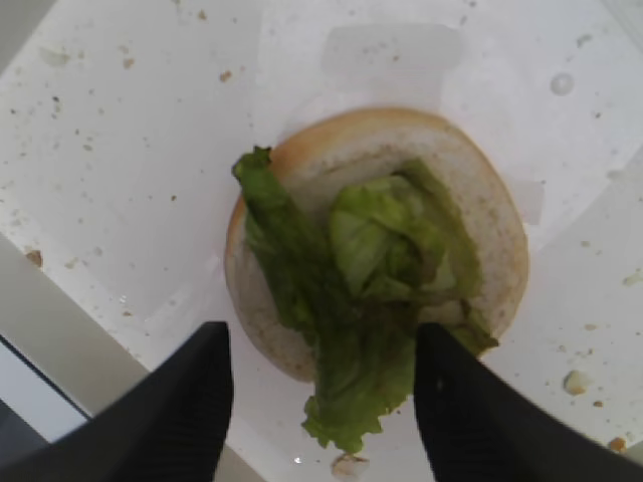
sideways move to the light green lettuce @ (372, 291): right by 1.3 cm
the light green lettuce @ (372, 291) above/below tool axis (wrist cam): up by 1.1 cm
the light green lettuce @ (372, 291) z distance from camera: 13.0 cm
